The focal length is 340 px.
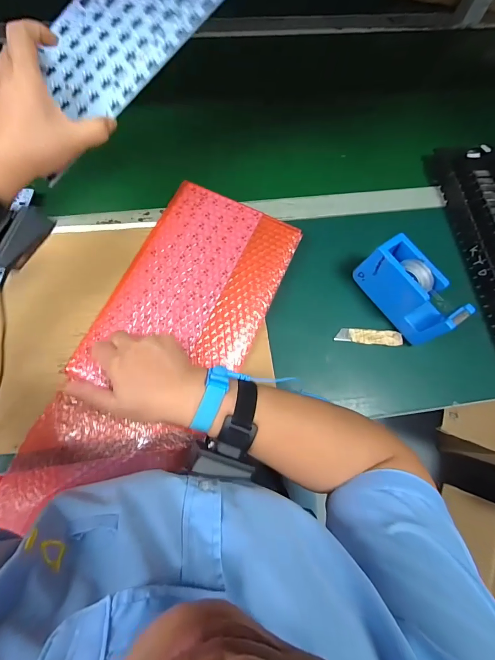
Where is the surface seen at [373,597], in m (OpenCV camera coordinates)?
(0.081, 0.174, 0.241)

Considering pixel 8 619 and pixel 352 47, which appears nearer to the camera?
pixel 8 619

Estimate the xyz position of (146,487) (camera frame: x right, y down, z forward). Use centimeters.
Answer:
(-8.8, 13.3, 29.3)

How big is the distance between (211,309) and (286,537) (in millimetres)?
255

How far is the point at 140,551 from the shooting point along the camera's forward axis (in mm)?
233

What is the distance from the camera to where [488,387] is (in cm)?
49.1

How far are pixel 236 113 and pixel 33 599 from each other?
0.874 metres

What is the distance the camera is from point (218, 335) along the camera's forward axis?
422 millimetres

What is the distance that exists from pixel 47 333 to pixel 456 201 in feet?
2.076

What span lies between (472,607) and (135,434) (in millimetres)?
325

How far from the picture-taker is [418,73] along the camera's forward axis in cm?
87.6

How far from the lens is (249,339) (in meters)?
0.430

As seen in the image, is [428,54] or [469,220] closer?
[469,220]

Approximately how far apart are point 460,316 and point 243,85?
2.202 ft

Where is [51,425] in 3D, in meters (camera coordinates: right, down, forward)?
(-0.227, 0.107, 0.381)

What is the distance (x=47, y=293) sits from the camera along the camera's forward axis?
16.23 inches

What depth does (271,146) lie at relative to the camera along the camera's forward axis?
0.771 metres

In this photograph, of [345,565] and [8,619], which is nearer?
[8,619]

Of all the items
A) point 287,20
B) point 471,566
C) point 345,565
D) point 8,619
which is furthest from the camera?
point 287,20

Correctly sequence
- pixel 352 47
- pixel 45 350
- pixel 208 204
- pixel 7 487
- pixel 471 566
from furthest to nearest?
pixel 352 47
pixel 208 204
pixel 45 350
pixel 7 487
pixel 471 566

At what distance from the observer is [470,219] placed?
520 millimetres

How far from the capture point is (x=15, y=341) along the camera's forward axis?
393 millimetres

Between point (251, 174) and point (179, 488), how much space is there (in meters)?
0.735
